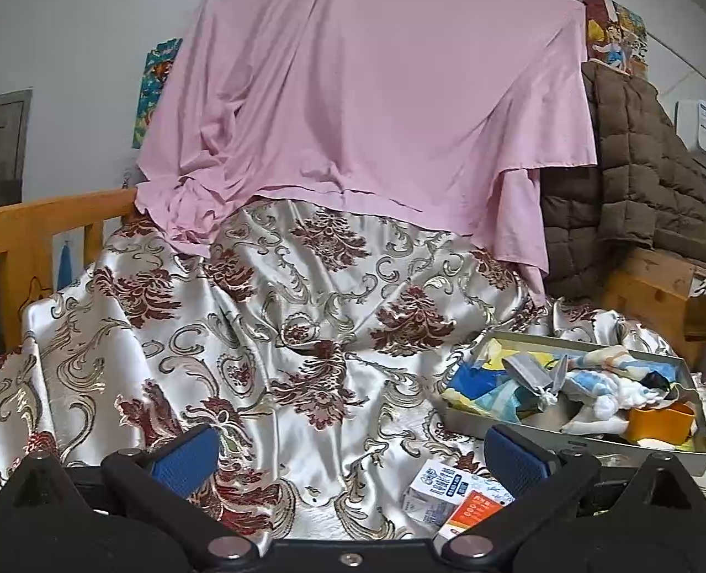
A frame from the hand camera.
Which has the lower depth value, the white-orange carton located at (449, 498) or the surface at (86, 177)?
The white-orange carton located at (449, 498) is nearer.
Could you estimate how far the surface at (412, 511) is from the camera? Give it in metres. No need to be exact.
The camera is 0.31 metres from the surface at (412, 511).
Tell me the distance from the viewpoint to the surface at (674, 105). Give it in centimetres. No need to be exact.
Estimated at 128 centimetres.
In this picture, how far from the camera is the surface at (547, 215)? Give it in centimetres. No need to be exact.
93 centimetres or so.
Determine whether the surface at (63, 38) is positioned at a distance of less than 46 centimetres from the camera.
no
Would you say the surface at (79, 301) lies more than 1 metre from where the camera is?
no
